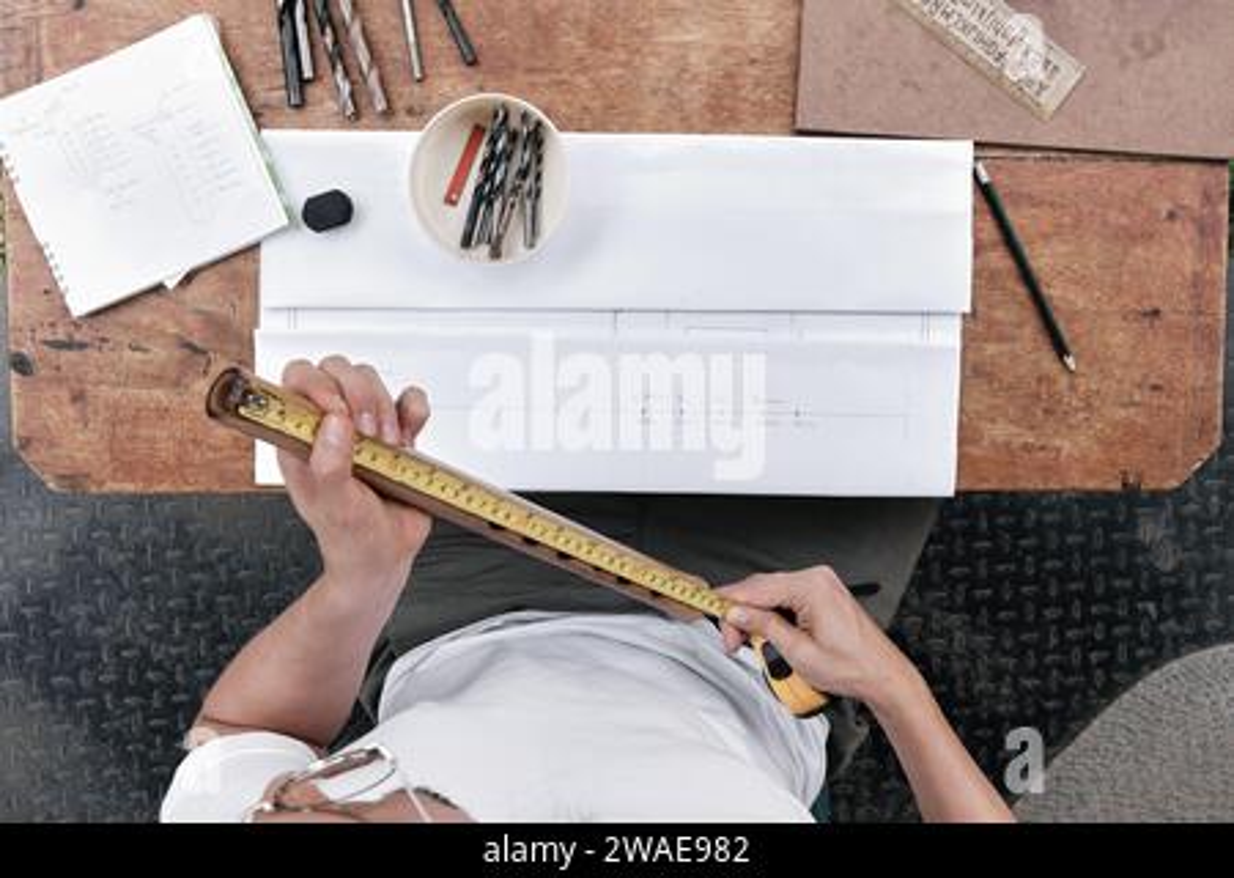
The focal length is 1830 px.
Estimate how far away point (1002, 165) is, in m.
1.421
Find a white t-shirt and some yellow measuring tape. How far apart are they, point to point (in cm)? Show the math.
White t-shirt: at (558, 728), depth ≈ 125.2 cm
Yellow measuring tape: at (492, 517), depth ≈ 129.8 cm
Difference across the image ≈ 15.0 cm
Depth difference = 129.8 − 125.2 = 4.6 cm
Straight-line distance = √(difference across the image² + depth difference²) = √(15.0² + 4.6²) = 15.7 cm
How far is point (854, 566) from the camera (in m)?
1.517
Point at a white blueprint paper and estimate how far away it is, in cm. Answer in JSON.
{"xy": [651, 226], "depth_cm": 141.8}
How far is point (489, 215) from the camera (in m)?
1.394
